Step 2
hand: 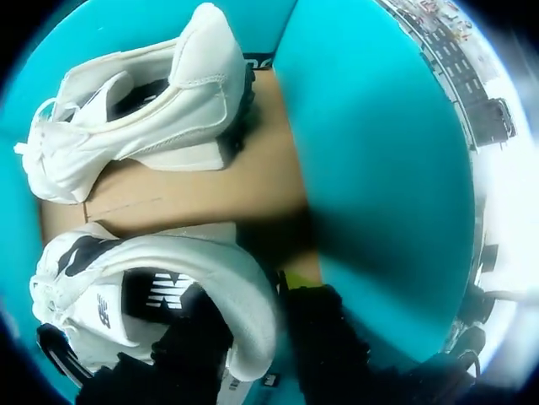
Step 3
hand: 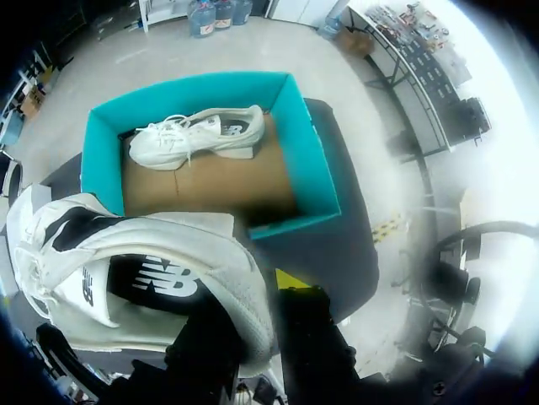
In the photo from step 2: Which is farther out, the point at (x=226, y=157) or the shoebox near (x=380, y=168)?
the point at (x=226, y=157)

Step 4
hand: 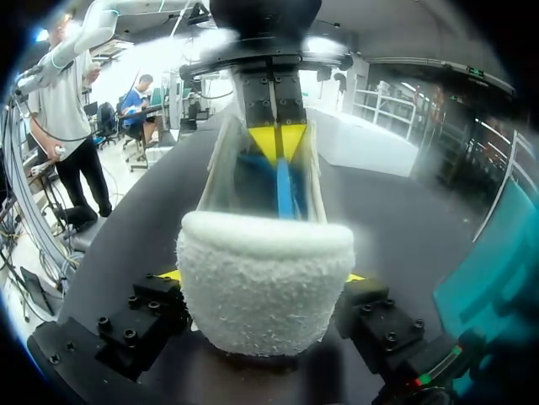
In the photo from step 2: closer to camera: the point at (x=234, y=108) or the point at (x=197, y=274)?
the point at (x=197, y=274)

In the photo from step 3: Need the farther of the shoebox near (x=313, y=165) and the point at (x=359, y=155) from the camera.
the point at (x=359, y=155)

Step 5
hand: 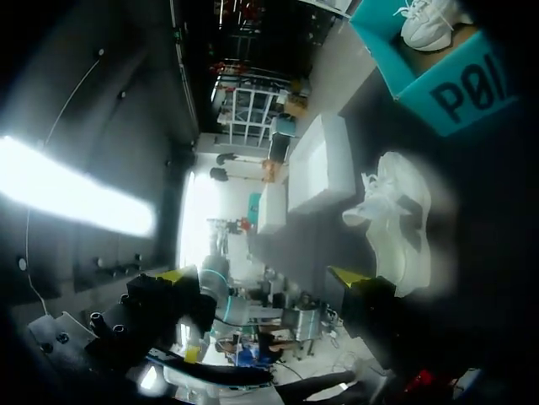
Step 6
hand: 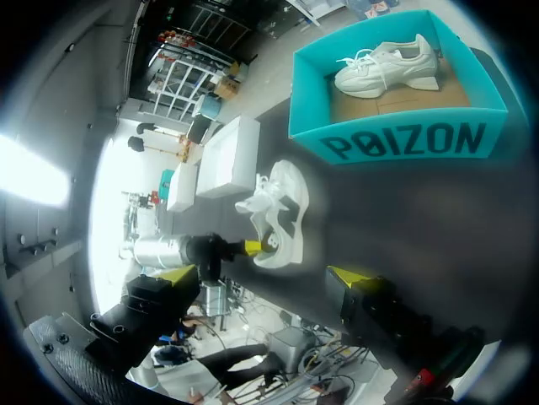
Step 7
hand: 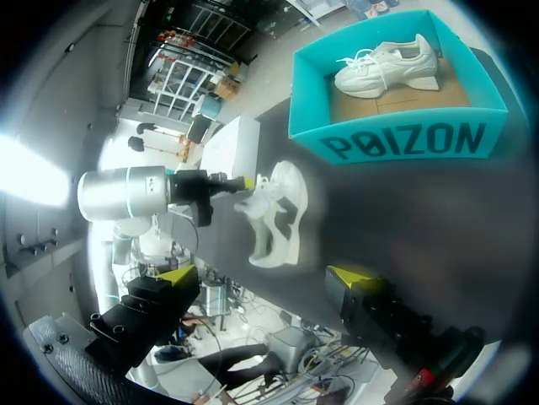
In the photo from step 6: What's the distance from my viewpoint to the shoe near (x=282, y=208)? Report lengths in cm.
43.3 cm

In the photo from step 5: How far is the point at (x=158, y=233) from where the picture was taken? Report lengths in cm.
414.1 cm

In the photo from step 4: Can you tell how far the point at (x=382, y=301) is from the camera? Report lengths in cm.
6.2 cm

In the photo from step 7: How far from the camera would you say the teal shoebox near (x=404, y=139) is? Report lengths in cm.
20.5 cm

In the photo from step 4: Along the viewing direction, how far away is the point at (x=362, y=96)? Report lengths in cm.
368.4 cm

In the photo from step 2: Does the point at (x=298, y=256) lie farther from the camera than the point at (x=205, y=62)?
yes

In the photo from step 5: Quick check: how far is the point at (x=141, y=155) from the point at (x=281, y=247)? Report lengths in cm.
330.7 cm

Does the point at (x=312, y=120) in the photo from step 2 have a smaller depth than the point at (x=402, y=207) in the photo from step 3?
yes

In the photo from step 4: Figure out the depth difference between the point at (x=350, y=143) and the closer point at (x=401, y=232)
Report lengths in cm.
13.5 cm

